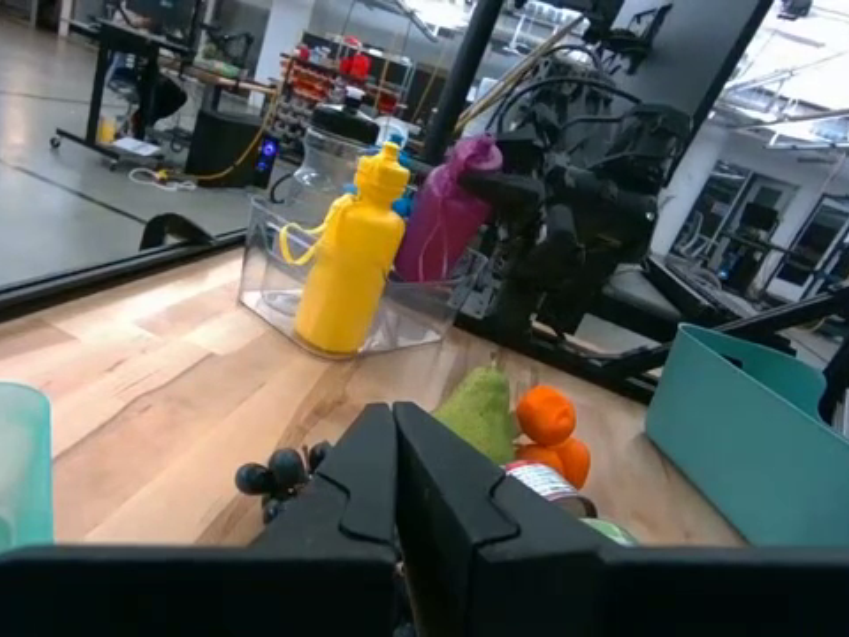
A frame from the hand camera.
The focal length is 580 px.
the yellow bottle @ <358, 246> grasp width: 6.6 centimetres
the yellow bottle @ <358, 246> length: 19.3 centimetres
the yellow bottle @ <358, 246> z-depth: 49.3 centimetres
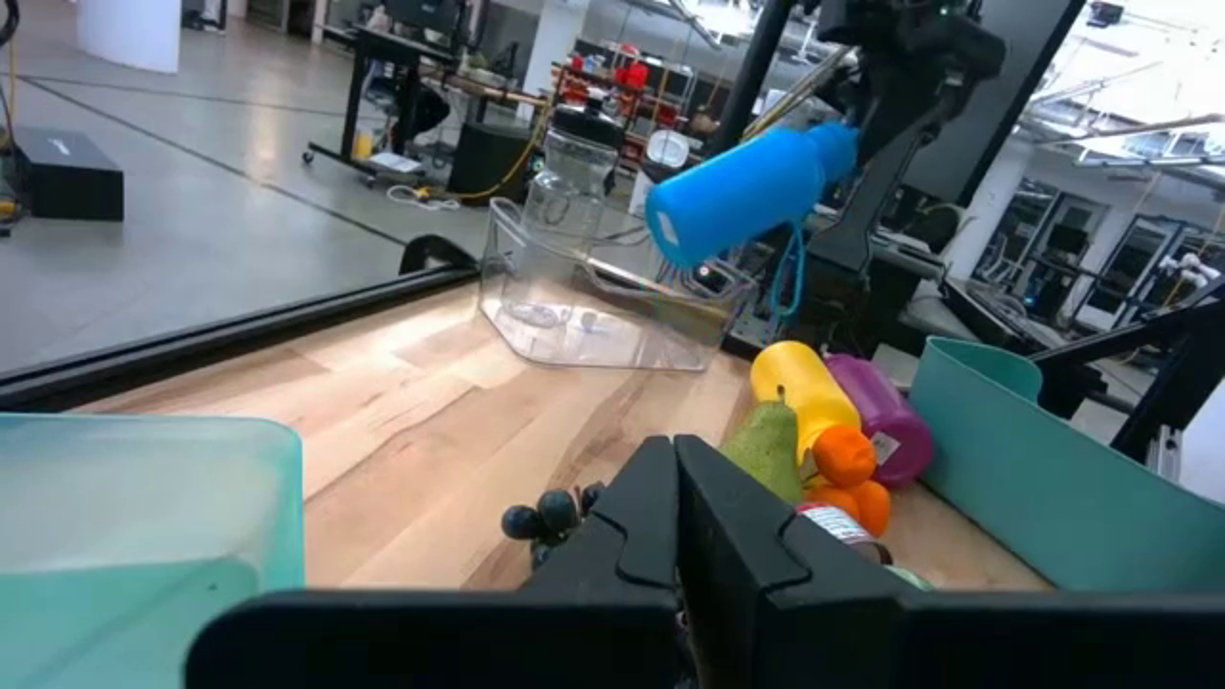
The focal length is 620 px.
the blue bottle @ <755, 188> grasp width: 6.8 centimetres
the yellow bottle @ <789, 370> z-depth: 53.7 centimetres
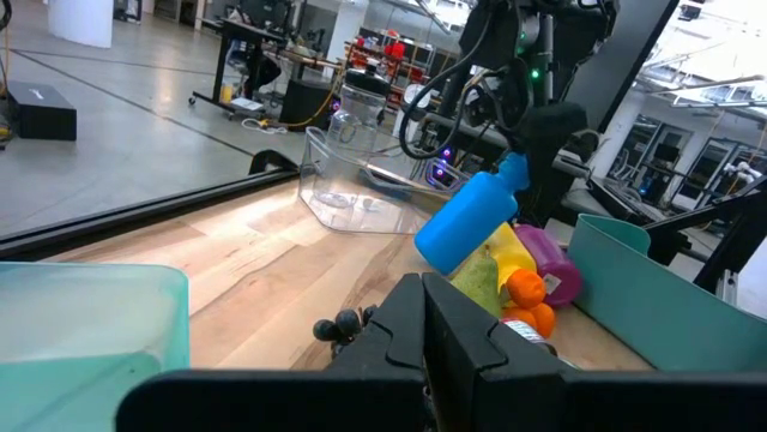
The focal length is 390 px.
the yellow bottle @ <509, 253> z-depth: 49.1 centimetres
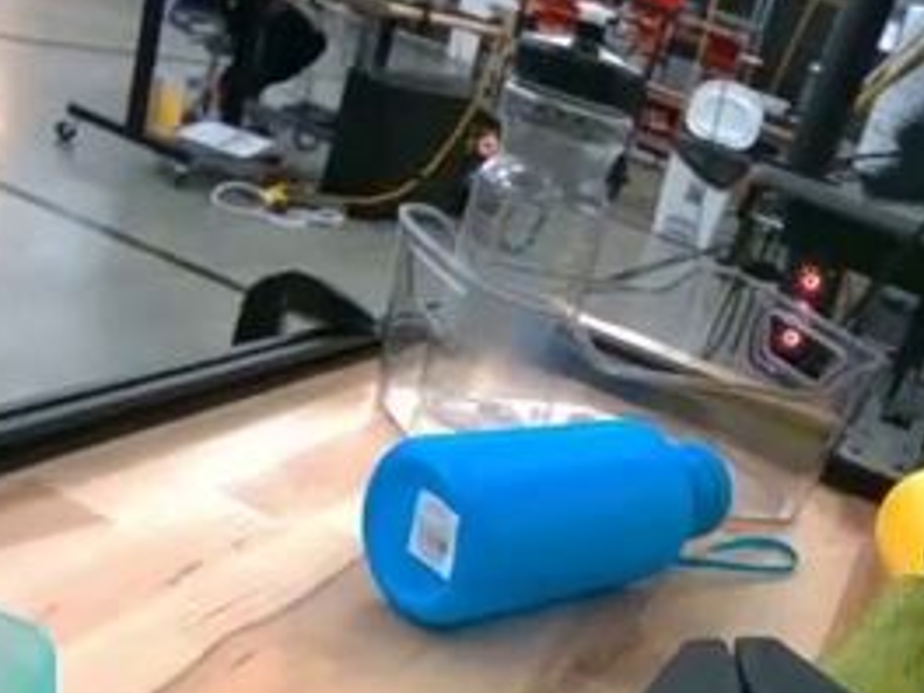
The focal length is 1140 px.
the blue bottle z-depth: 43.8 centimetres
